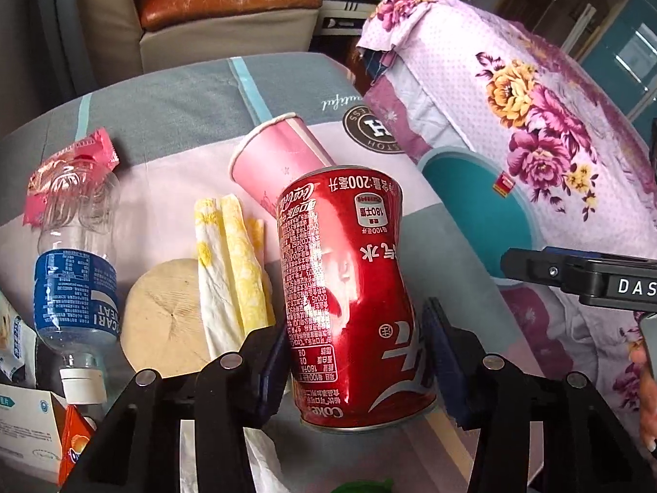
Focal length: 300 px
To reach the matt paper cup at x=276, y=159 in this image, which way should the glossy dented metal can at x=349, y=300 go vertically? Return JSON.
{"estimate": "up"}

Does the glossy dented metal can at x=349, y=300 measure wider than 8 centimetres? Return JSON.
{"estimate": false}

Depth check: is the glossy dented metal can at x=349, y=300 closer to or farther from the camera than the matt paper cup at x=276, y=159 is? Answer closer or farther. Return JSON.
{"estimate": "closer"}

